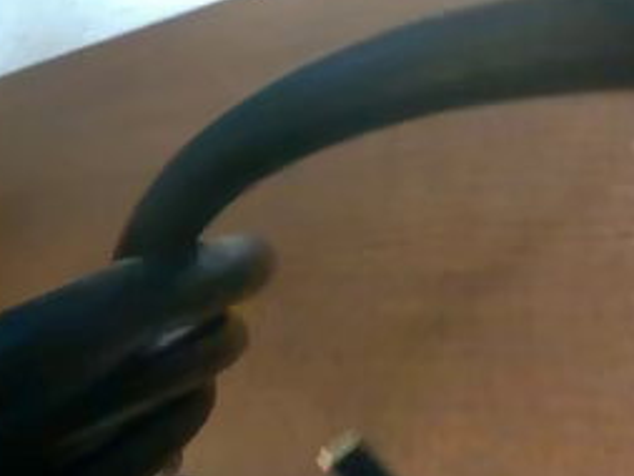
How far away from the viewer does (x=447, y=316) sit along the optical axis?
1.509ft

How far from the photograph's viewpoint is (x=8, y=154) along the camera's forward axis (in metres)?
0.744

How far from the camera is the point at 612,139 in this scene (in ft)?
1.511

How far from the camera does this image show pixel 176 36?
687 mm

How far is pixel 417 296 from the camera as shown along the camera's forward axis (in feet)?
1.552

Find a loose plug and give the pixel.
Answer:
(362, 467)

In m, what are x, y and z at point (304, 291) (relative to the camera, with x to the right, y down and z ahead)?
(-0.010, 0.033, 0.510)

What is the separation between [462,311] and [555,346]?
0.161 ft

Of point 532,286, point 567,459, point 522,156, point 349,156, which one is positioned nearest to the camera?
point 567,459

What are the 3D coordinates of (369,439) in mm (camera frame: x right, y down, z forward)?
(25, 106, 449)

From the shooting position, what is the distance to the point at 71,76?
746mm

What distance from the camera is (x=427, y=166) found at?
1.665ft

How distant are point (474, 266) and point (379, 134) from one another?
0.379ft

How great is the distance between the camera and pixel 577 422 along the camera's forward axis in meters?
0.408

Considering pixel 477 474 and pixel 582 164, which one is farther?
pixel 582 164

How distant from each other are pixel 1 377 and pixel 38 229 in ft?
2.051

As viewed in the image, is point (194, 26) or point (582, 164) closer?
point (582, 164)

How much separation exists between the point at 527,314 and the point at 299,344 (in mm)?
128
